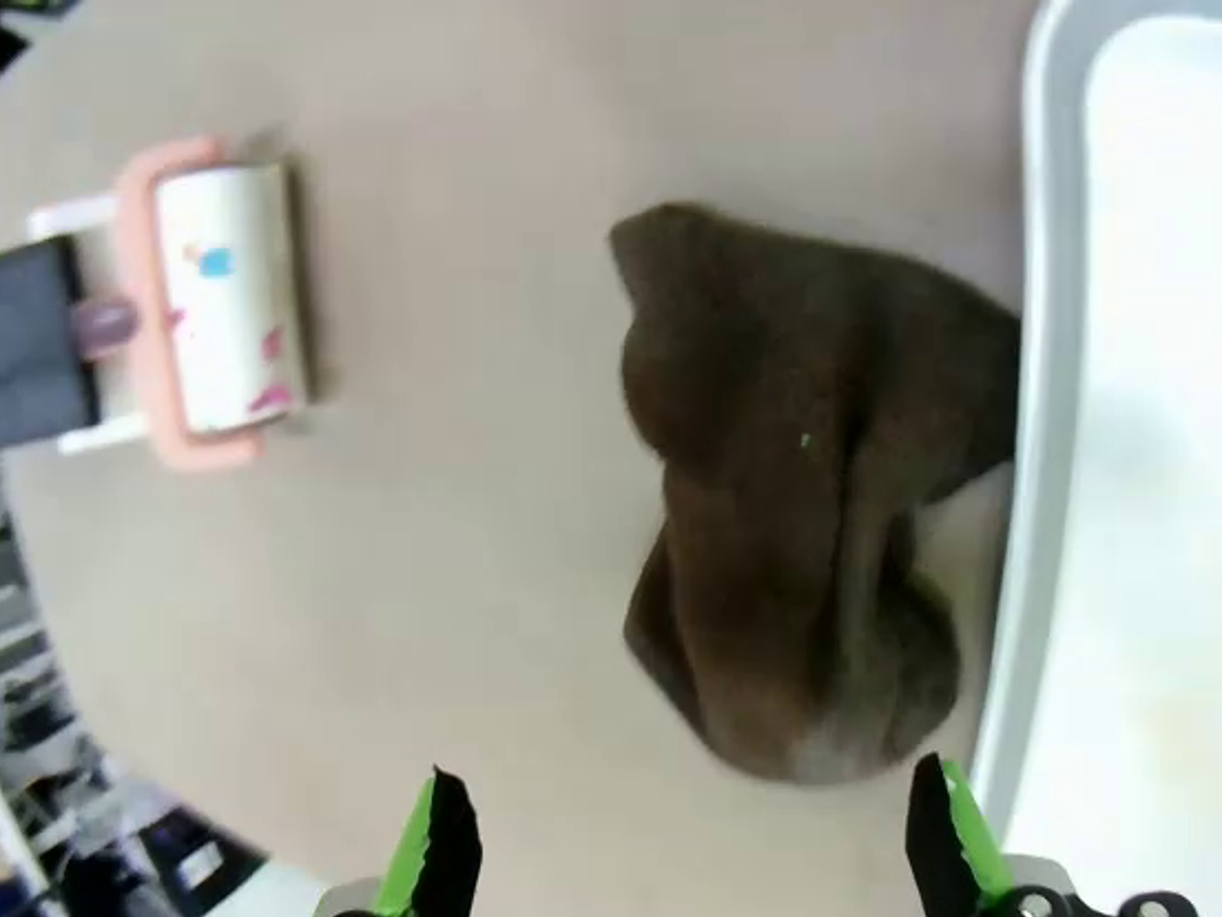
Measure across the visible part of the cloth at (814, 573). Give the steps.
Actual size ≈ 15.6 cm
Opposite edges: (814, 240), (814, 785)
Apparent size = 785 - 240 = 545 px
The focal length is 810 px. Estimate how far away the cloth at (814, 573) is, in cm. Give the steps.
Depth = focal length * actual size / apparent size = 810 * 15.6 / 545 = 23.2 cm
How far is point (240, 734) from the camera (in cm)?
46.2
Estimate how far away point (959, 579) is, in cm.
23.5
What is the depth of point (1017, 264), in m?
0.197
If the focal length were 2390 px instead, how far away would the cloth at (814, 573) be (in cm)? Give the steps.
Depth = focal length * actual size / apparent size = 2390 * 15.6 / 545 = 68.4 cm
